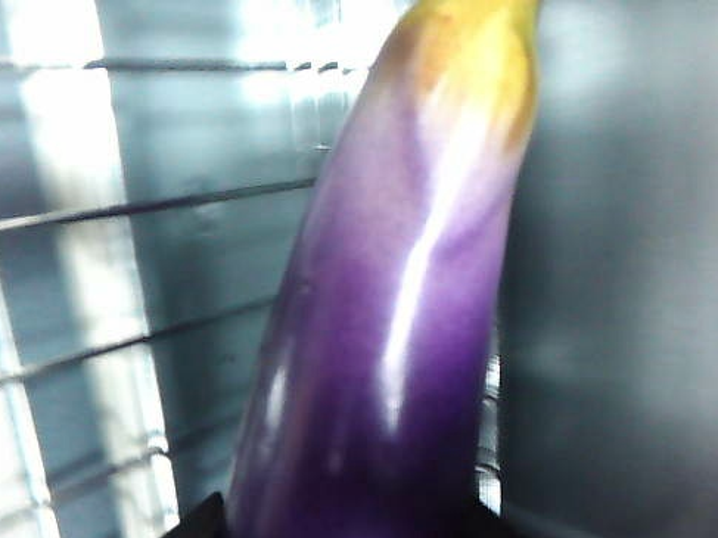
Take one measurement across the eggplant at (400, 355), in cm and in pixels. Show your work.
True span ≈ 3.2 cm
Endpoints: (266, 338), (486, 366)
Span in pixels = √((486 − 266)² + (366 − 338)²) = 222 px
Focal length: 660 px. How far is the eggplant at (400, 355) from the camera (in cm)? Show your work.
Distance = focal length × true span / span in pixels = 660 × 3.2 / 222 = 9.5 cm
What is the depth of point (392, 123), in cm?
9.1
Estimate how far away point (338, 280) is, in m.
0.091
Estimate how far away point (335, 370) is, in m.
0.090
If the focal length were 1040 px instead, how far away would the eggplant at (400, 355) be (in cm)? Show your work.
Distance = focal length × true span / span in pixels = 1040 × 3.2 / 222 = 15.0 cm
